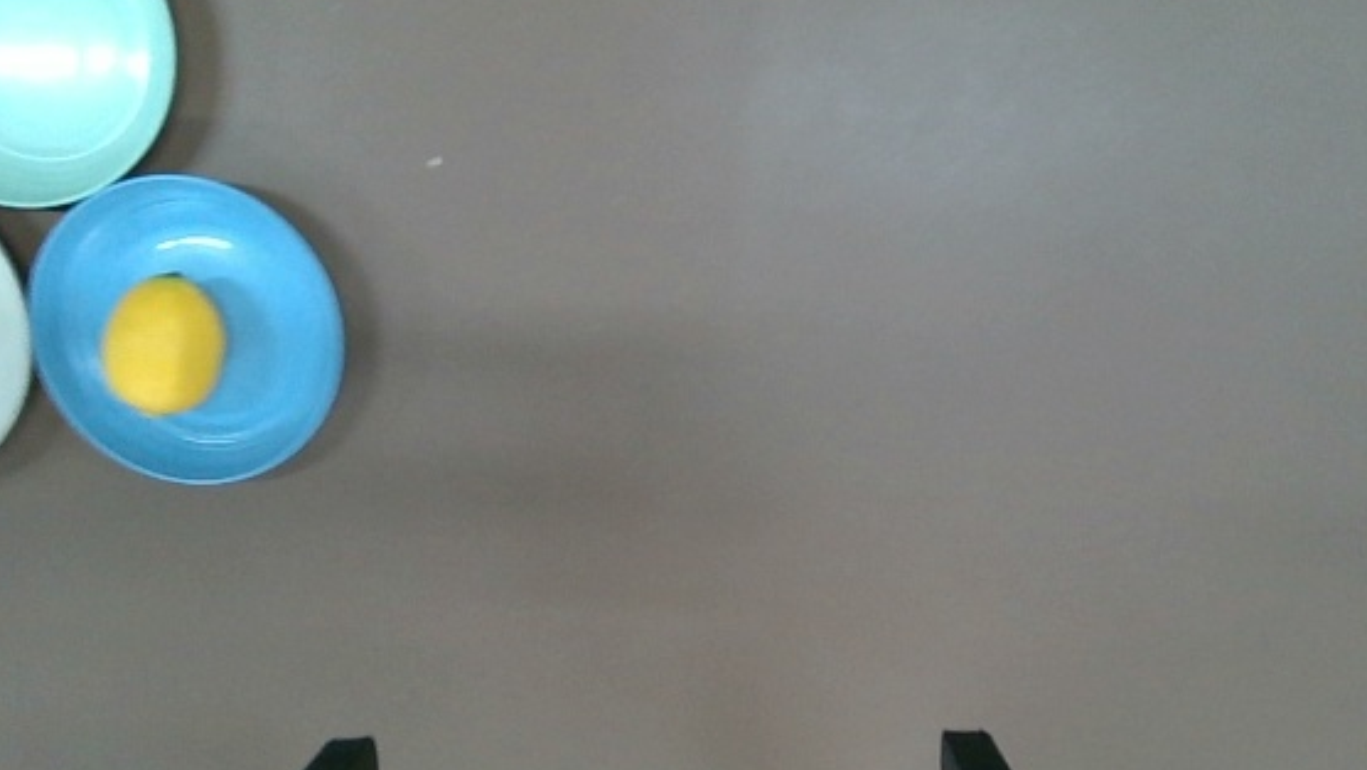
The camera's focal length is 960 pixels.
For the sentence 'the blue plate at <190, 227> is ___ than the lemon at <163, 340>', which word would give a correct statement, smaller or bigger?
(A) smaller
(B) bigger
(B)
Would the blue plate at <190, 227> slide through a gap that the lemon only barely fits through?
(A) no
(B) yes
(A)
